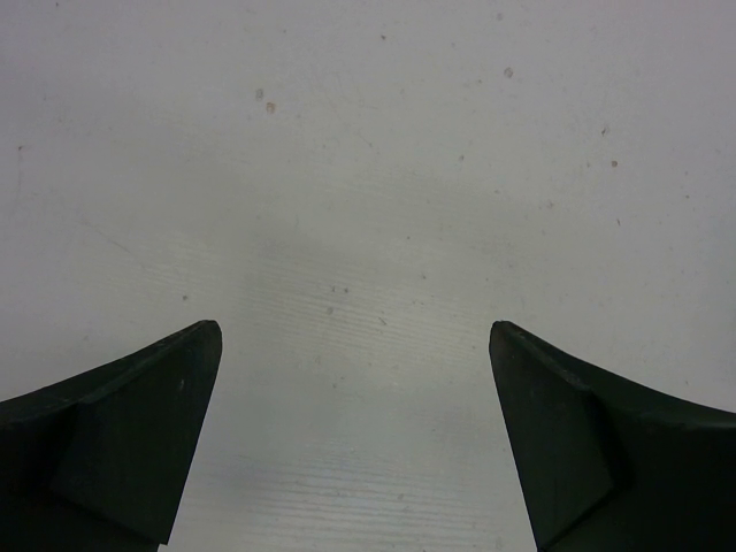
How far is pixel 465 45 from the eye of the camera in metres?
0.337

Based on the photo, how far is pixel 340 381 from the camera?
27.3cm

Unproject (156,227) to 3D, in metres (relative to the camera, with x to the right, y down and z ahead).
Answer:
(-0.129, -0.031, 0.263)

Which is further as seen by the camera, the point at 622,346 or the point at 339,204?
the point at 622,346

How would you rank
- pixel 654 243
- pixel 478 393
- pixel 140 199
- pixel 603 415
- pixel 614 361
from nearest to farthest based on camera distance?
1. pixel 603 415
2. pixel 140 199
3. pixel 478 393
4. pixel 614 361
5. pixel 654 243

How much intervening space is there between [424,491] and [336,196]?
0.635 feet

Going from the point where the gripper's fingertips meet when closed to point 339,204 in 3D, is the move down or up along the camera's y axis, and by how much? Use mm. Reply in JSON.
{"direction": "up", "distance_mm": 73}

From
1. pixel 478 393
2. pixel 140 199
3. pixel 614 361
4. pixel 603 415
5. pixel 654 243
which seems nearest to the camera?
pixel 603 415

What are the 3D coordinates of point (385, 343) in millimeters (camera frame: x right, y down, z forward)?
(7, 40, 284)

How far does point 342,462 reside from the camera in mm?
265

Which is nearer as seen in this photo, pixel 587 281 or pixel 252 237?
pixel 252 237

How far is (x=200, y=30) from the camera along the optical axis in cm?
28.9

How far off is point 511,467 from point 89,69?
362 mm

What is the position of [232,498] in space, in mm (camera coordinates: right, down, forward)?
(-80, 122, 248)

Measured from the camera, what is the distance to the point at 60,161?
25.6 cm

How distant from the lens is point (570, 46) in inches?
14.21

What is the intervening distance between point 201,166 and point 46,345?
132 mm

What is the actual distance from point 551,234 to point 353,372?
17.6 cm

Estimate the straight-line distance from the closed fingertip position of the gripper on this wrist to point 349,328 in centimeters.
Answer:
13.2

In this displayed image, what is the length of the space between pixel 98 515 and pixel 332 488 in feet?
0.642

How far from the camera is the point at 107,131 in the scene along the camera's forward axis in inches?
10.43

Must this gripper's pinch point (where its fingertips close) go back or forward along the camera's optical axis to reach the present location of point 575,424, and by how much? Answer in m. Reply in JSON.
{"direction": "back", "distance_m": 0.059}

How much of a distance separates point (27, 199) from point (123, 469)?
22.8 centimetres

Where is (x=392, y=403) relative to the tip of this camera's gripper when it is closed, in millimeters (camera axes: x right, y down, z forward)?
(19, 52, 130)

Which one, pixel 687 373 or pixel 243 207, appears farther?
pixel 687 373

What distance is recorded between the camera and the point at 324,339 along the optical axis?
27.5 centimetres

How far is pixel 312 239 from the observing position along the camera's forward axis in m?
0.284
